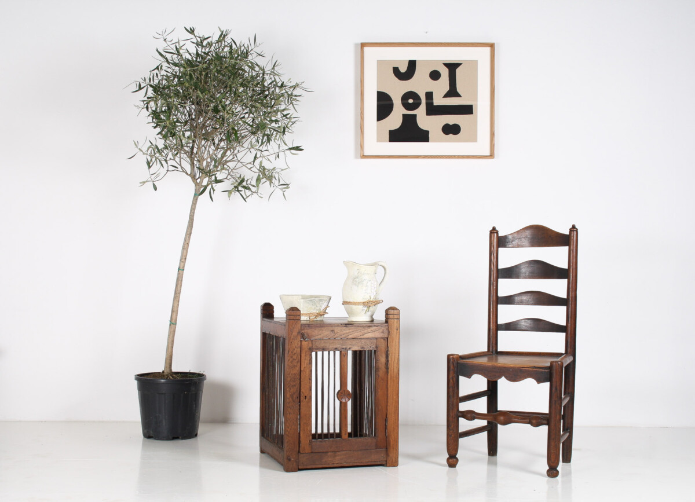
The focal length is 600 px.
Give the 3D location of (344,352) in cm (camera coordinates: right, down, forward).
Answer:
(-1, 41, 243)

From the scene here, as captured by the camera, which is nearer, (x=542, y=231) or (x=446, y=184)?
(x=542, y=231)

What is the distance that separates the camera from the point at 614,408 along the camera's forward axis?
3334 millimetres

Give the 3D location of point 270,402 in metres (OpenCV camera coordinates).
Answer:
(-0.34, 0.68, 2.69)

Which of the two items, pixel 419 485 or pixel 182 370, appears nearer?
pixel 419 485

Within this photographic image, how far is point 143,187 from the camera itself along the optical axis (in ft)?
11.2

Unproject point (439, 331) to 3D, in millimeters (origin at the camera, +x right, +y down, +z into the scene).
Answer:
(522, 455, 3404)

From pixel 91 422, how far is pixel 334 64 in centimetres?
241

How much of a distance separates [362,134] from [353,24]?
64 centimetres

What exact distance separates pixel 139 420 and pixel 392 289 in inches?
62.3

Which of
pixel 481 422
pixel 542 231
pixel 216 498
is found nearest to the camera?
pixel 216 498

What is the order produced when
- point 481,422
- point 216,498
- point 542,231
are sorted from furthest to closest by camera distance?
point 481,422
point 542,231
point 216,498

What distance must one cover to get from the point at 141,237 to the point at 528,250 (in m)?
2.19

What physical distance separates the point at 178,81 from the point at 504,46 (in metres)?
1.82

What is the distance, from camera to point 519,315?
3.40 meters

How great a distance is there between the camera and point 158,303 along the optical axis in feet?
11.1

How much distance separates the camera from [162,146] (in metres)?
3.41

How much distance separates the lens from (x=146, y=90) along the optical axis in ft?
9.94

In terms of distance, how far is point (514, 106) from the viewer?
3.42m

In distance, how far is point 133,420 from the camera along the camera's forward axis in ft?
11.0

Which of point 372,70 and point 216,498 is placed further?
point 372,70

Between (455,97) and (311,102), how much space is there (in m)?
0.82

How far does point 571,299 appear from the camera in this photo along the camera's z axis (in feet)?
8.54
